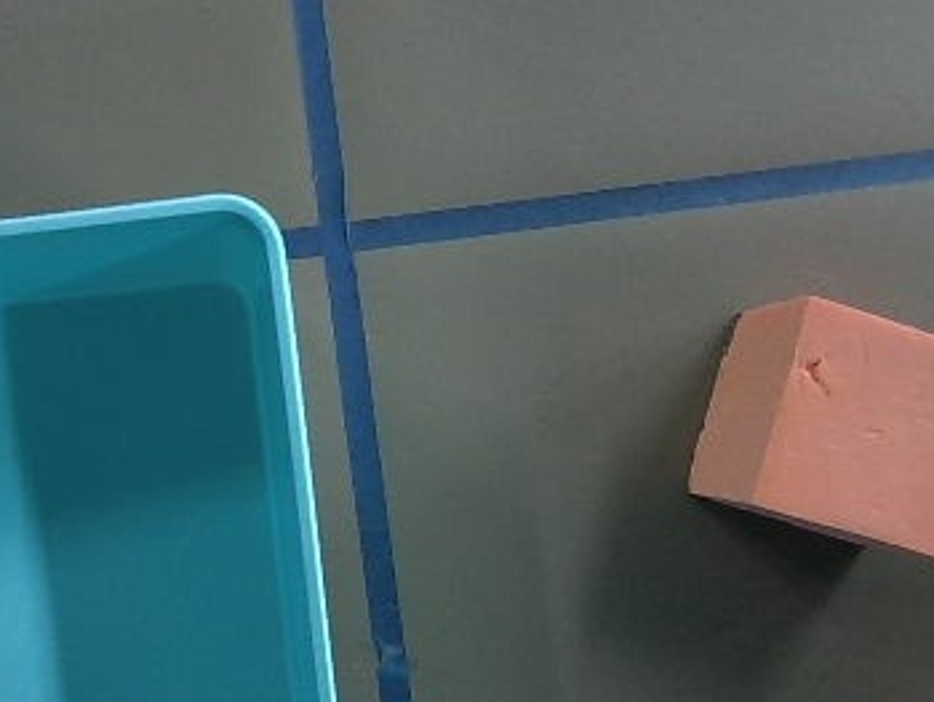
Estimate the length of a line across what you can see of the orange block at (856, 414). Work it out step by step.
True span ≈ 6.1 cm
Edge pixels: (823, 528), (885, 321)
Apparent span = √((885 − 823)² + (528 − 321)²) = 216 px
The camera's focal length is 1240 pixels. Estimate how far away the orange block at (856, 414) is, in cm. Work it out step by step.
Depth = focal length × true span / apparent span = 1240 × 6.1 / 216 = 35.0 cm
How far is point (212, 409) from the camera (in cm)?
39.8
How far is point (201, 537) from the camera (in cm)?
39.7
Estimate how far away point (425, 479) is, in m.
0.402
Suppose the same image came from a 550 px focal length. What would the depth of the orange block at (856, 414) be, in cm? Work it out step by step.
Depth = focal length × true span / apparent span = 550 × 6.1 / 216 = 15.5 cm
